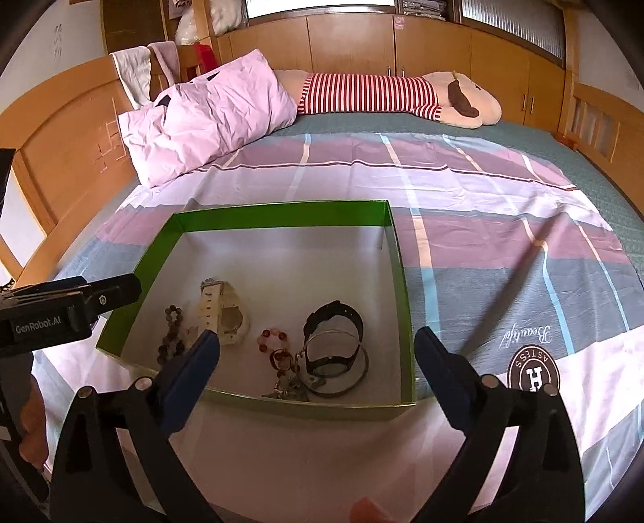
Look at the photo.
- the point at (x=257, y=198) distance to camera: 43cm
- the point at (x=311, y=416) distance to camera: 17cm
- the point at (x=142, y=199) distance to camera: 50cm
